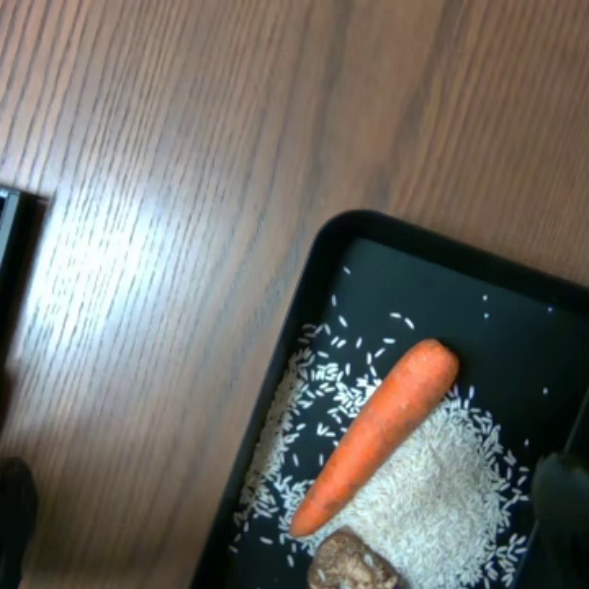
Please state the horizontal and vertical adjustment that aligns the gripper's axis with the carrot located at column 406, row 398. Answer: 6.4cm right, 9.9cm down
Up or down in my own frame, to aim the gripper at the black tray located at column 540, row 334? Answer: down
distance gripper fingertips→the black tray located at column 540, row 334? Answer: 25.0cm
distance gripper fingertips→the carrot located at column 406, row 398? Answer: 19.6cm
